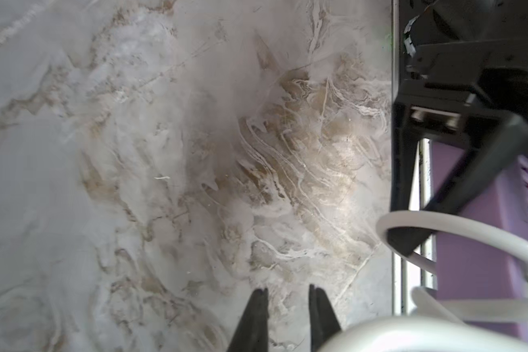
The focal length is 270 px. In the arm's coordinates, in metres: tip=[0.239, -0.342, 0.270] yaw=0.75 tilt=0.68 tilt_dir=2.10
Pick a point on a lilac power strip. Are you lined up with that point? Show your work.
Lilac power strip: pixel (478, 273)
Going straight down, the gripper lands at: (254, 231)
Offset right in the picture ≈ 0.082 m
Offset up in the picture ≈ 0.004 m
Picture right, in the arm's axes = (cos(yaw), sin(yaw)) = (cos(0.75), sin(0.75)) = (0.732, 0.682)
Picture up, in the arm's axes = (-sin(yaw), cos(yaw)) = (-0.682, 0.732)
Move = offset right · picture right + offset up · picture up = 0.082 · (0.732, 0.682) + 0.004 · (-0.682, 0.732) = (0.057, 0.059) m
Target = tip + move = (0.239, -0.342) + (0.057, 0.059) = (0.296, -0.283) m
Length of the move = √(0.057² + 0.059²) = 0.082 m
Lined up (within 0.02 m)? 0.082 ≥ 0.02, so no
